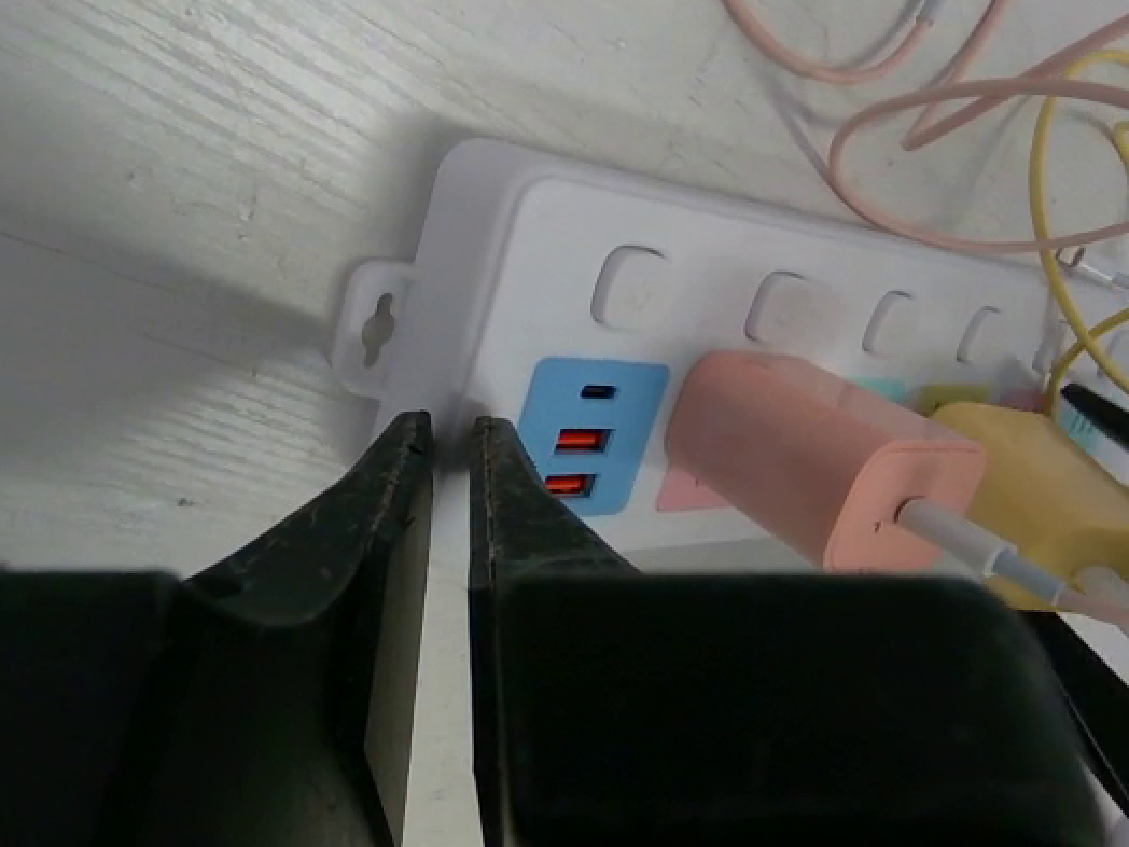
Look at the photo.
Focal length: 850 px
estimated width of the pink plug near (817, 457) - 5 cm
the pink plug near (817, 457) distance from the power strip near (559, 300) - 5 cm
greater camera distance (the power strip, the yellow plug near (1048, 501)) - The yellow plug
